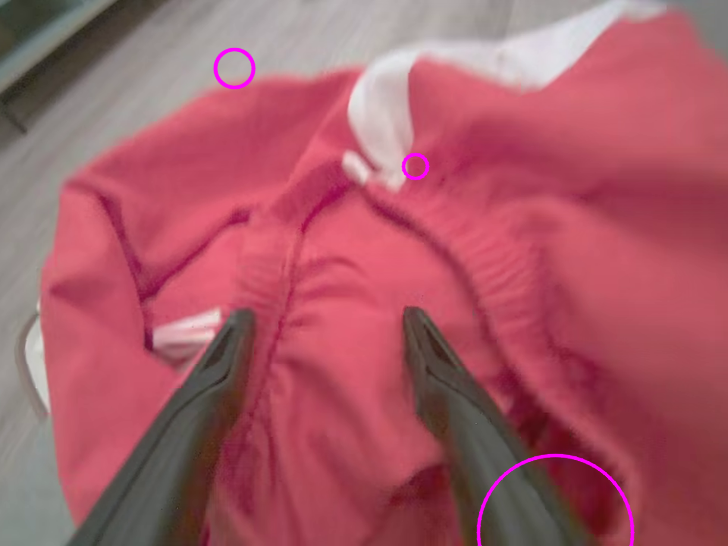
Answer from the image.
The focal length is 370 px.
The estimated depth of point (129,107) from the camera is 4.4 ft.
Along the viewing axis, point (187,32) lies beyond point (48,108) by 0.8 ft.
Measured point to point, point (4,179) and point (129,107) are 1.7 ft apart.
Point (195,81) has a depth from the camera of 4.5 ft.
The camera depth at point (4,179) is 3.9 ft.
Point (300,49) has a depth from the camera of 4.4 ft.
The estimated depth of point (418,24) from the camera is 4.3 ft.
